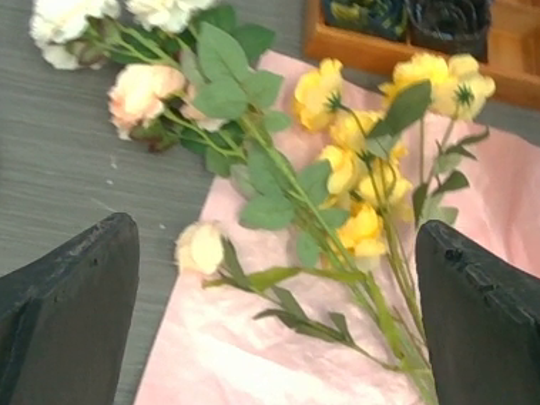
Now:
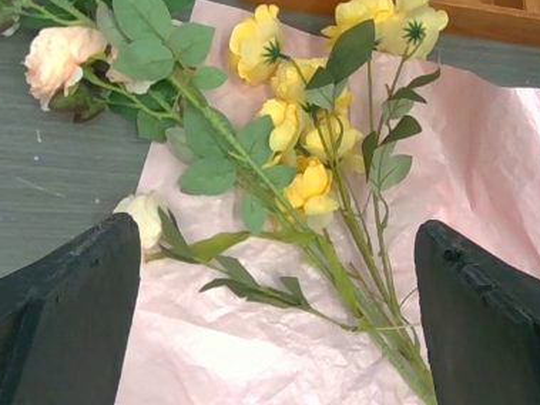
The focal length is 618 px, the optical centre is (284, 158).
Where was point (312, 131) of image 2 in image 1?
[366, 179]
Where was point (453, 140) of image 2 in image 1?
[495, 198]
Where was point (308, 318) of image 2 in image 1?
[351, 355]
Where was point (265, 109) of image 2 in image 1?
[324, 154]
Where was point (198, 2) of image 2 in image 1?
[267, 53]
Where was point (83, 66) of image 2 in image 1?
[162, 101]
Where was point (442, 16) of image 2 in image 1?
[489, 83]
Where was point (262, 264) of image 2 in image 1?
[310, 300]
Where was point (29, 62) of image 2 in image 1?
[114, 93]
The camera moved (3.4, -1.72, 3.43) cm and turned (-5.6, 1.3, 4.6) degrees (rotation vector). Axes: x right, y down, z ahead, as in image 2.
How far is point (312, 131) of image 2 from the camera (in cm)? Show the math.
In image 1: (366, 179)
Lens distortion: small
With the camera's turn undone = (366, 179) rotated by (5.6, -1.3, -4.6) degrees = (351, 113)
Disparity in x = 351 - 312 = 39 px
Pixels from centre = 351 - 284 = 67 px
Depth = (focal length × move right - pixels from centre × move ahead) / disparity = (618 × 3.4 - 67 × 3.43) / 39 = (2101.2 - 229.81) / 39 = 1871.39 / 39 = 48.0 cm
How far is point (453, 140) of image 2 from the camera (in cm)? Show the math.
In image 1: (495, 198)
Lens distortion: small
With the camera's turn undone = (495, 198) rotated by (5.6, -1.3, -4.6) degrees = (480, 121)
Disparity in x = 480 - 453 = 27 px
Pixels from centre = 480 - 284 = 196 px
Depth = (focal length × move right - pixels from centre × move ahead) / disparity = (618 × 3.4 - 196 × 3.43) / 27 = (2101.2 - 672.28) / 27 = 1428.92 / 27 = 52.9 cm
